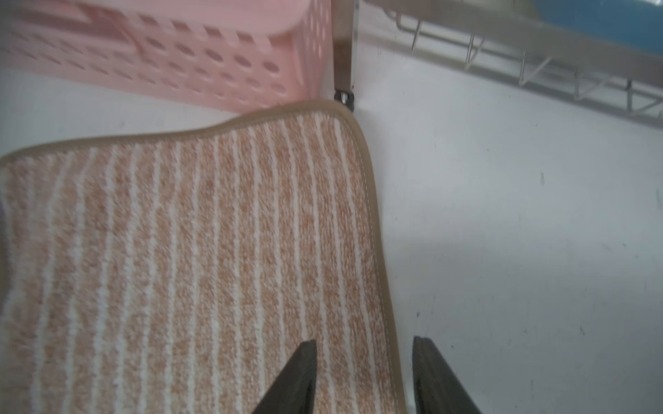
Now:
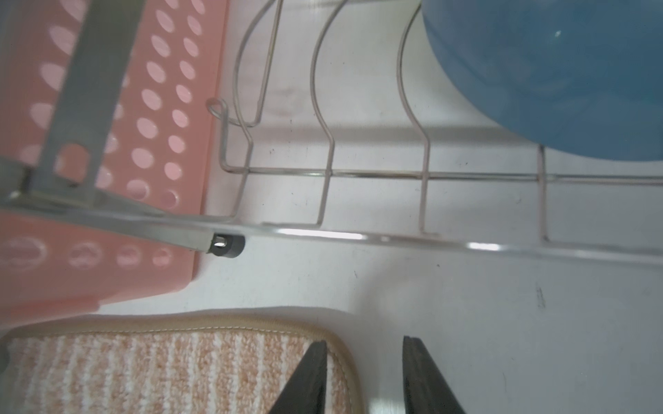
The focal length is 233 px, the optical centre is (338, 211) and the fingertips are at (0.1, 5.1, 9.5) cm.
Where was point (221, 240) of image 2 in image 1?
[345, 98]
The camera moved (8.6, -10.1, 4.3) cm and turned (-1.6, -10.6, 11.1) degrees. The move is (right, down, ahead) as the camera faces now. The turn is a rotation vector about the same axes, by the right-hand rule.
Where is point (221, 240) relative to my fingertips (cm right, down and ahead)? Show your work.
Match in image 1: (345, 98)
Lens distortion: small
Without the rotation = (345, 98) rotated by (1.6, 10.6, -11.1) degrees = (366, 85)
Shift in y = 85 − 240 = -155 px
Pixels from centre = 85 − 211 = -126 px
Depth = (focal length × move down − pixels from centre × move ahead) / shift = (233 × (-10.1) − (-126) × 4.3) / (-155) = (-2353.3 − (-541.8)) / (-155) = -1811.5 / (-155) = 11.7 cm
Right of the camera ≈ -5.9 cm
Down from the camera ≈ 1.3 cm
Offset = (right, down, depth) − fingertips = (-5.9, 1.3, 11.7) − (0.1, 5.1, 9.5) = (-6.0, -3.8, 2.2) cm
If I closed now, would that point be between the fingertips? no
